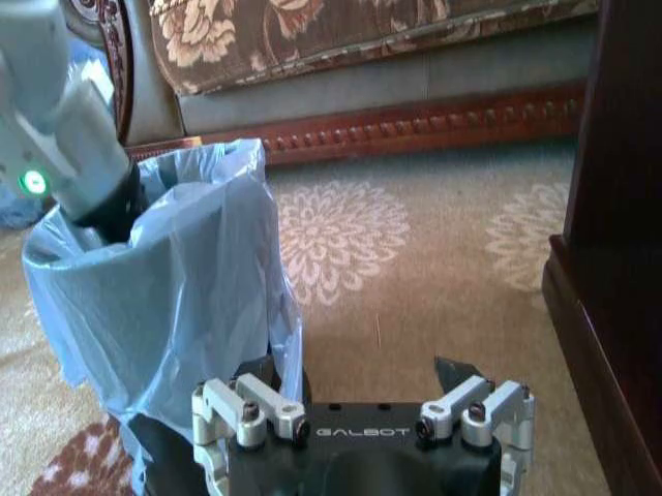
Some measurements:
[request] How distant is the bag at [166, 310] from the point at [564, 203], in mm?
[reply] Best guess: 748 millimeters.
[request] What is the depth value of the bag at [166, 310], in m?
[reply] About 0.261 meters from the camera.
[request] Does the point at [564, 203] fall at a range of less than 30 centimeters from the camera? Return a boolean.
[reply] false
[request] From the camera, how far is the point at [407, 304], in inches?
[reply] 22.2 inches from the camera.
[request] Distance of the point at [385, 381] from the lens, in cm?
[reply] That's 46.3 centimeters.
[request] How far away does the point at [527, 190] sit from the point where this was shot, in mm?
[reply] About 750 millimeters.
